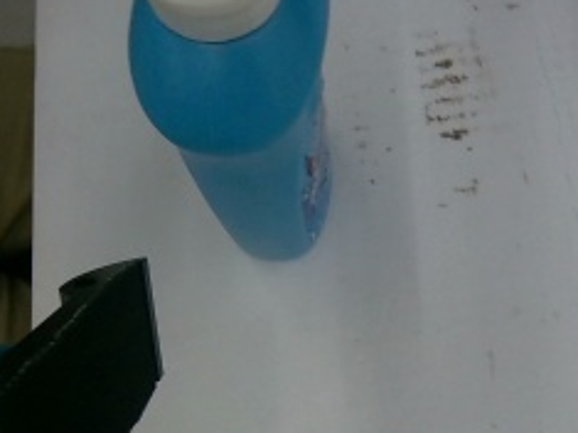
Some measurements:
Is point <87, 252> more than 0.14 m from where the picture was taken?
Yes.
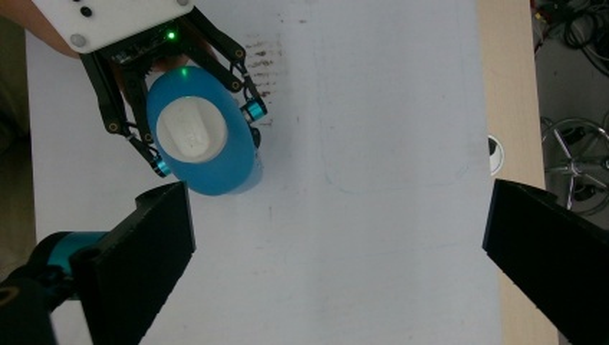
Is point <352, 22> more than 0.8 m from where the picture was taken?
No.
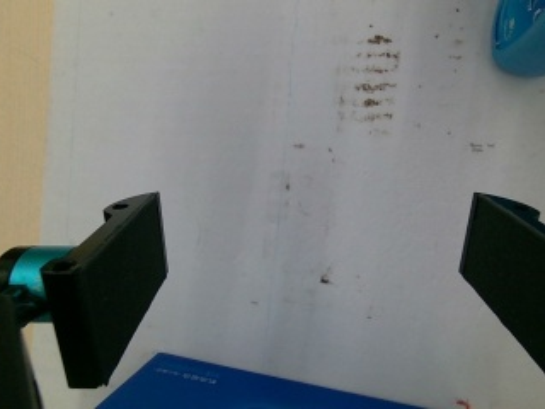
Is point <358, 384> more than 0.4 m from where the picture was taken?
No.
